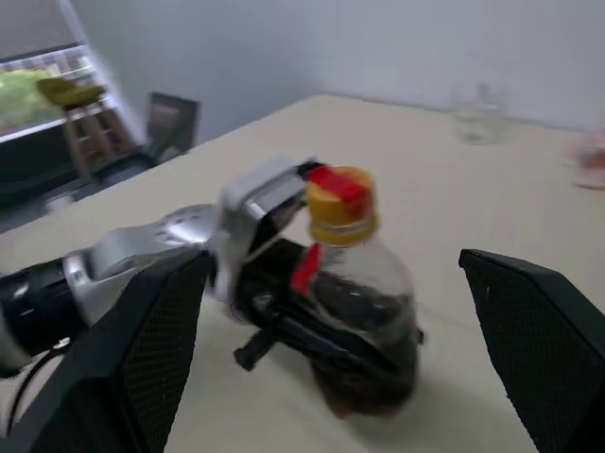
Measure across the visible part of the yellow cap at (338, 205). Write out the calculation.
True size ≈ 2.6 cm
Endpoints: (309, 209), (373, 202)
Size in pixels = √((373 − 309)² + (209 − 202)²) = 64 px
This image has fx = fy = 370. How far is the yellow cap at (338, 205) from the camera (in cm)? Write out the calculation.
Depth = focal length × true size / size in pixels = 370 × 2.6 / 64 = 15.0 cm
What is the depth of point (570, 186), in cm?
45.3
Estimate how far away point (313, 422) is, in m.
0.27
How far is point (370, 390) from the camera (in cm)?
20.1
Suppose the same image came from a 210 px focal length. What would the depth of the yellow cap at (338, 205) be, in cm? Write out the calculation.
Depth = focal length × true size / size in pixels = 210 × 2.6 / 64 = 8.5 cm
